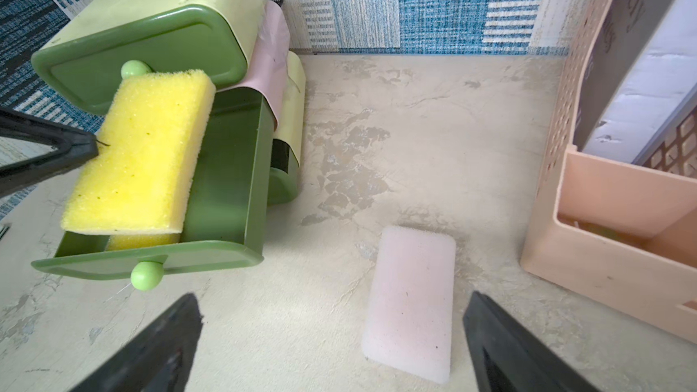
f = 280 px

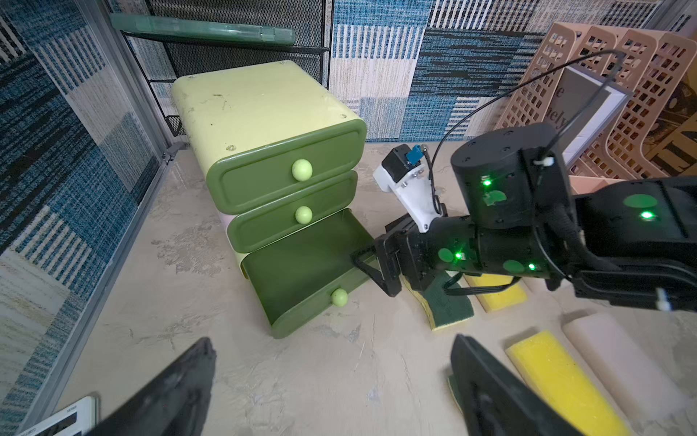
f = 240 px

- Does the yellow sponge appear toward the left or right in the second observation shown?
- right
